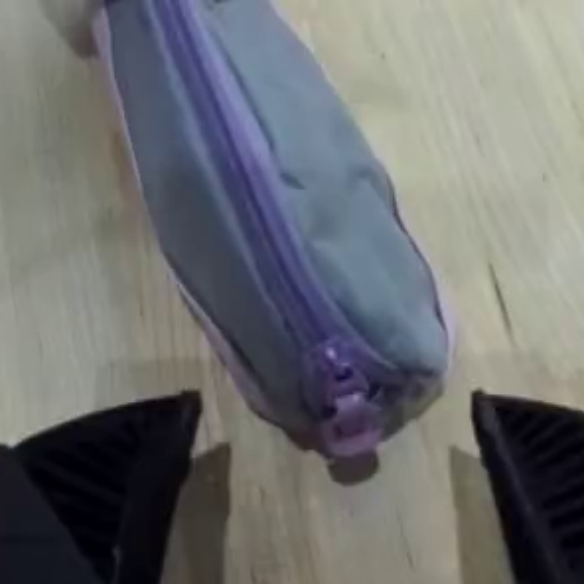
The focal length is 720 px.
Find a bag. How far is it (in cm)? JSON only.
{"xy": [306, 283], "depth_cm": 18.6}
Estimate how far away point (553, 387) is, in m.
0.273
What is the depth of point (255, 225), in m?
0.187
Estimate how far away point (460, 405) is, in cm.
26.8
